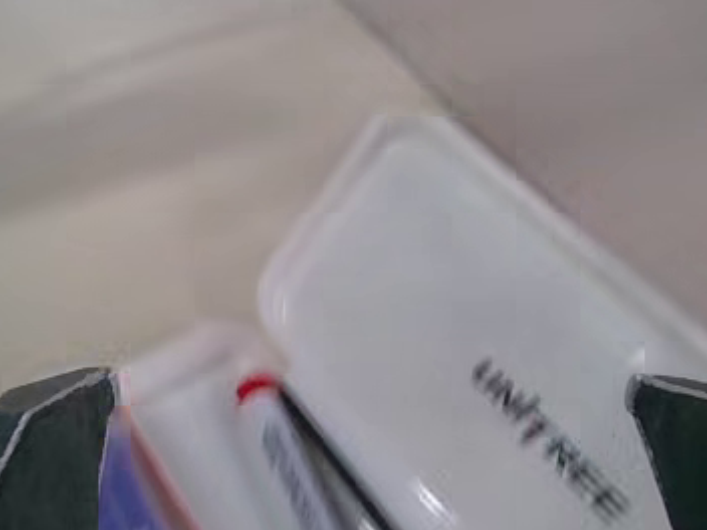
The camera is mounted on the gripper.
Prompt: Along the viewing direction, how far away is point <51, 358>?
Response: 26.4 cm.

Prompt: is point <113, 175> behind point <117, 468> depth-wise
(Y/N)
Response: Y.

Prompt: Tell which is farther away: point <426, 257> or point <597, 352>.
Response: Point <426, 257>.

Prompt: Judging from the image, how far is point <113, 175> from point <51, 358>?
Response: 9.1 cm.

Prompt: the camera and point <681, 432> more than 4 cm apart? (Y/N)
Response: Y.

